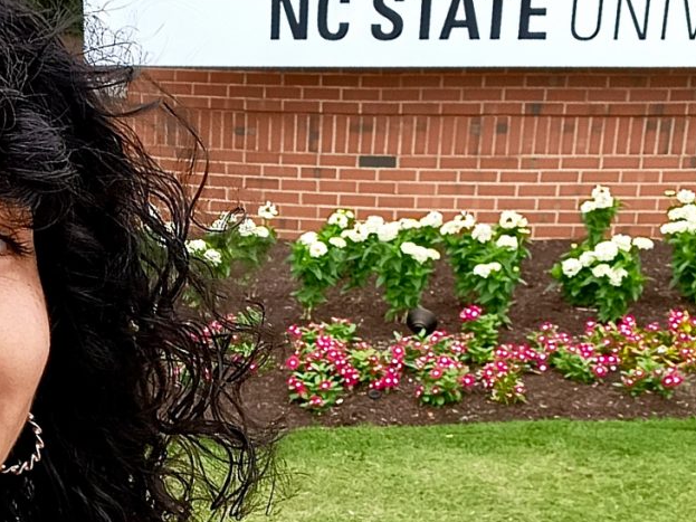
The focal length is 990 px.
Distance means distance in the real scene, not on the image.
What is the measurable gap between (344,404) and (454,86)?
84.2 inches

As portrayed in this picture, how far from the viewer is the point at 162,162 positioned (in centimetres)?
560

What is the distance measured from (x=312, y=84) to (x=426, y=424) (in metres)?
2.24

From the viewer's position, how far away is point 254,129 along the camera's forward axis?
5524 millimetres

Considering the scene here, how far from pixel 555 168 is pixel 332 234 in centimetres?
166

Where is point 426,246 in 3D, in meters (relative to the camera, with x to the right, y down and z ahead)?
(0.36, -0.07, 4.62)

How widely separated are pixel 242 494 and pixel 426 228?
3011 millimetres

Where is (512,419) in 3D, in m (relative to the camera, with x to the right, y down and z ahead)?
(0.65, 0.63, 3.94)

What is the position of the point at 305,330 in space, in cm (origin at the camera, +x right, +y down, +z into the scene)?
(-19, 31, 444)

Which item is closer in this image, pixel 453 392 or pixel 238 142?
pixel 453 392

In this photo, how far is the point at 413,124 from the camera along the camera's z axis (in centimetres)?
543

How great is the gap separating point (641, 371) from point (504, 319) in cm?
67

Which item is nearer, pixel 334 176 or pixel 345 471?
pixel 345 471

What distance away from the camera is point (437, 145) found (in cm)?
545

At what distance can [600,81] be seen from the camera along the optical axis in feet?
17.8

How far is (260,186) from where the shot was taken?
18.4 feet

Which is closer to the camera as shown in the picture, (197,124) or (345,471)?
(345,471)

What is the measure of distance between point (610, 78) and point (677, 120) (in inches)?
18.3

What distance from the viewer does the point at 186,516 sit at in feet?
5.12

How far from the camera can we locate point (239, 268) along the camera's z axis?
4815mm

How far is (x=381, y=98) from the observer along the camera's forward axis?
212 inches
